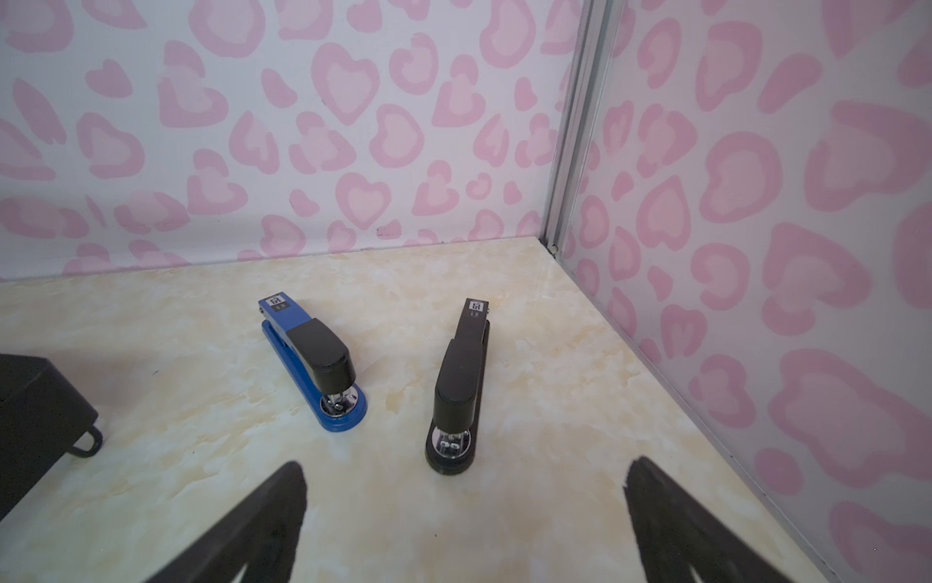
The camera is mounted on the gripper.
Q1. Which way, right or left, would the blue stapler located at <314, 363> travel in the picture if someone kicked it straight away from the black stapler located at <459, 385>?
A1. Left.

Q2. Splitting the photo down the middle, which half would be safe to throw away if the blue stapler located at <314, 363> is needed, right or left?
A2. Right.

